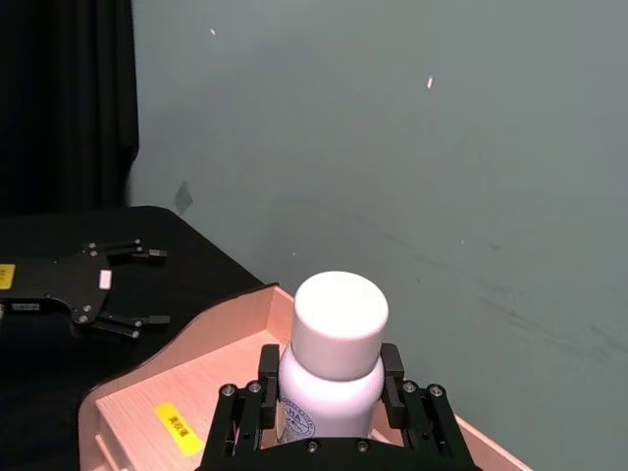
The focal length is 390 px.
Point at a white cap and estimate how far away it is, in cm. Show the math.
Pixel: (340, 308)
Endpoints: (334, 379), (344, 272)
Apparent size = sqrt((344 - 334)^2 + (379 - 272)^2) = 107 px
True size: about 3.8 cm
Depth = focal length * true size / apparent size = 390 * 3.8 / 107 = 13.9 cm
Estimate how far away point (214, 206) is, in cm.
74.1
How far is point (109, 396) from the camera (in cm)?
29.3
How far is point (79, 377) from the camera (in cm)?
40.3
